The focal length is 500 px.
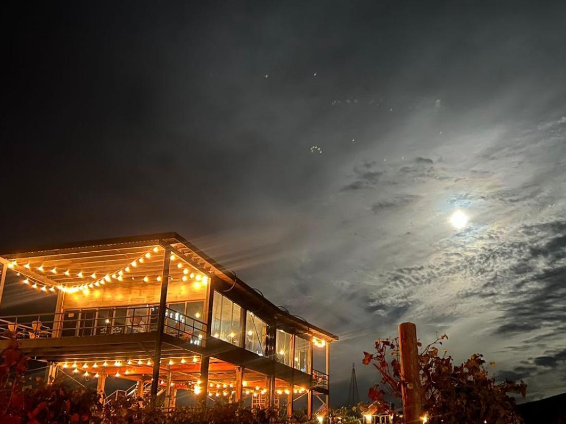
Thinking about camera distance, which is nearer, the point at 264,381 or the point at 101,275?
the point at 101,275

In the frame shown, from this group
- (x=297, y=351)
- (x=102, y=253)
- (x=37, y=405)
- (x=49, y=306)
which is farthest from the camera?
(x=297, y=351)

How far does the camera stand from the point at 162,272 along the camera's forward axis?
20.9 metres

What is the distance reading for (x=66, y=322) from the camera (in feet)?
77.3

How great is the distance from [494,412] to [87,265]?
17.7 metres

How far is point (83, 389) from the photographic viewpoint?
22.2 feet

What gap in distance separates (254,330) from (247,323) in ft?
3.06

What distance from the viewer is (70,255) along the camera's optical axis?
20.3 metres

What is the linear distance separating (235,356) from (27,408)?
17.9 metres

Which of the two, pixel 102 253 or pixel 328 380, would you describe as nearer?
pixel 102 253

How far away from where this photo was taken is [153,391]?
53.0ft

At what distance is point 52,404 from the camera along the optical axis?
584cm

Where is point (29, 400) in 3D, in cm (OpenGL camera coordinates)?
(-278, -208, -555)

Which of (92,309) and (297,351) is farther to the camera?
(297,351)

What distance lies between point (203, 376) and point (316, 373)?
15.9 metres

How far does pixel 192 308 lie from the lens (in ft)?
73.1

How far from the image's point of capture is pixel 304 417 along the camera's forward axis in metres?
16.7

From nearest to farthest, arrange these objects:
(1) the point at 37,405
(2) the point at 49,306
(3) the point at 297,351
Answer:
(1) the point at 37,405
(2) the point at 49,306
(3) the point at 297,351

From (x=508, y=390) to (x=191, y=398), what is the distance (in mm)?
20537

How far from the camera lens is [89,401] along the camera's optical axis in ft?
20.0

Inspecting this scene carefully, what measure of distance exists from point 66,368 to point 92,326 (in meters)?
3.03

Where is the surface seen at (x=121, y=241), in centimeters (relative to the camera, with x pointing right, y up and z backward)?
(-593, -115, -1879)

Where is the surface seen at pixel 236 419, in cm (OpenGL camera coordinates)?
(-100, -449, -1057)
